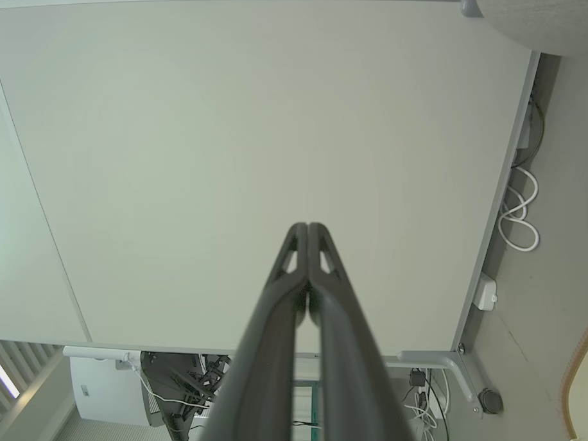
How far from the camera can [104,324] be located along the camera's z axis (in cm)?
101.2

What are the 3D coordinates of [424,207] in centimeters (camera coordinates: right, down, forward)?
(32.2, -3.3, 75.9)

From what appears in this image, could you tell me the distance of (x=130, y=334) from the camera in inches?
40.31

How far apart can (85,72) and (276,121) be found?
0.41 meters

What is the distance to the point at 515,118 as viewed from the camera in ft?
2.13

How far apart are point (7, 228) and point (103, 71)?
54.8cm

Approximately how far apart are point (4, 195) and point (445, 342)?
1.31 m

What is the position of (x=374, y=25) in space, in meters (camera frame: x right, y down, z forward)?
(0.156, -0.380, 0.595)

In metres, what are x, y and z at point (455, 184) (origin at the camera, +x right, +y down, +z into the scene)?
(0.384, -0.086, 0.728)

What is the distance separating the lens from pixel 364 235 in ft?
2.65

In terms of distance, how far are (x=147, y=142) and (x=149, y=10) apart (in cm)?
26.7

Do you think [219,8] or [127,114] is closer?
[219,8]

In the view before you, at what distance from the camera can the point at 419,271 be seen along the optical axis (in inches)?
33.34

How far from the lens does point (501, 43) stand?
588 mm

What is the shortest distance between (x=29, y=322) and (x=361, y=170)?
1153 mm

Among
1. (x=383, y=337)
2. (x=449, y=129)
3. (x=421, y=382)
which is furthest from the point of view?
(x=421, y=382)

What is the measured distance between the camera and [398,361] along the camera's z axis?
38.89 inches

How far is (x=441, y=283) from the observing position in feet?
2.82

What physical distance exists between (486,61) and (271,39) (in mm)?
437

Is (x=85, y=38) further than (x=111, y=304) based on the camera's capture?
No

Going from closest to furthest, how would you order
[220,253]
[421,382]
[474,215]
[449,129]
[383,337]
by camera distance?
[449,129] → [474,215] → [220,253] → [383,337] → [421,382]

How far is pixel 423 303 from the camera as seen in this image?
89.7 centimetres

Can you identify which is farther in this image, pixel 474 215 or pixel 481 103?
pixel 474 215
